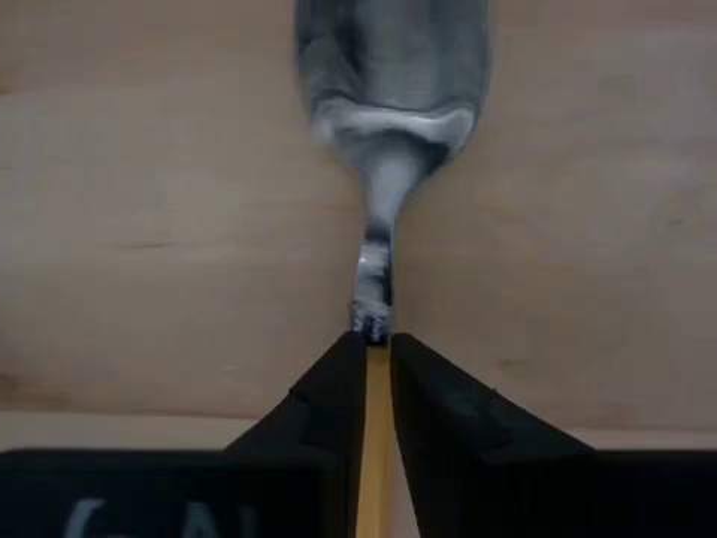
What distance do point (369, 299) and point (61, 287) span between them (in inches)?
3.44

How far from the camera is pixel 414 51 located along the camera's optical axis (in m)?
0.10

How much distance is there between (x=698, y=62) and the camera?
10.2 cm

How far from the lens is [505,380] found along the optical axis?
0.406 ft

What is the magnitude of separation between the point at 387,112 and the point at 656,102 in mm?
57

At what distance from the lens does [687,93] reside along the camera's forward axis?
10.4cm

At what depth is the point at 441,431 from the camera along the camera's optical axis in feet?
0.23

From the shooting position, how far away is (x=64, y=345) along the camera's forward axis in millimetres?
136

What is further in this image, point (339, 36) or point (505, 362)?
point (505, 362)

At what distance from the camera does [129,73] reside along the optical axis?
0.12 m

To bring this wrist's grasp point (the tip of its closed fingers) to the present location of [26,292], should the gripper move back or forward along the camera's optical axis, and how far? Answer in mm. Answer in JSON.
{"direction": "forward", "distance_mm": 23}

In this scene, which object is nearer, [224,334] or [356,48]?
[356,48]

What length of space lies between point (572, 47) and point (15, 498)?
11.8 centimetres

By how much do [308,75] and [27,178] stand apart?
8.2cm

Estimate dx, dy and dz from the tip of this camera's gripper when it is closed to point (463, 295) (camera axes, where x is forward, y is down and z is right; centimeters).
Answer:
(1.0, -1.4, 2.0)

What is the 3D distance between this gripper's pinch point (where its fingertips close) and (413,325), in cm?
1.7

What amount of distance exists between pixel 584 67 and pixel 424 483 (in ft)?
0.30

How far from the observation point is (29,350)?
0.452 feet

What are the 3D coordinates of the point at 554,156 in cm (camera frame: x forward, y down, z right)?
(11.0, -2.5, 4.4)

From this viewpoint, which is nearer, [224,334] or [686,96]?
[686,96]

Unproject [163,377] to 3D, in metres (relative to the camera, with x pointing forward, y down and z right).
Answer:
(0.135, 0.031, -0.056)

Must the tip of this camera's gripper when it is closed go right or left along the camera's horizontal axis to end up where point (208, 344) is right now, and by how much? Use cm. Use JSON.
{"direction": "left", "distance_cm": 4.7}

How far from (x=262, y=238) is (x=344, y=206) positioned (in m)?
0.02

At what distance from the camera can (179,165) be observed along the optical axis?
11.9cm

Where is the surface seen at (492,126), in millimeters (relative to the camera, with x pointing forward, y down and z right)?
(110, -32, 30)
